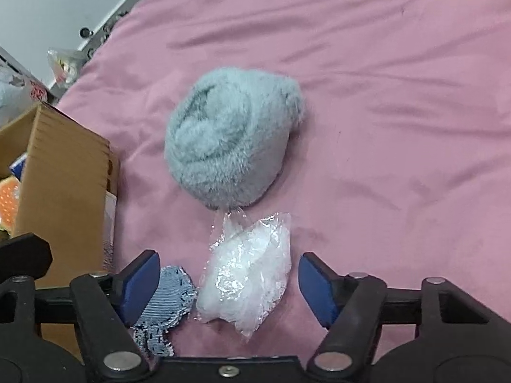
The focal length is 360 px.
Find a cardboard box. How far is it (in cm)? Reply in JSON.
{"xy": [68, 194], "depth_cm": 24.7}
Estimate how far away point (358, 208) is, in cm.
20.8
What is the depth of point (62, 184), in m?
0.24
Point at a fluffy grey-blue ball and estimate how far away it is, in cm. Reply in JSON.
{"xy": [228, 133], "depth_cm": 20.5}
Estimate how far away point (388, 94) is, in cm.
23.2
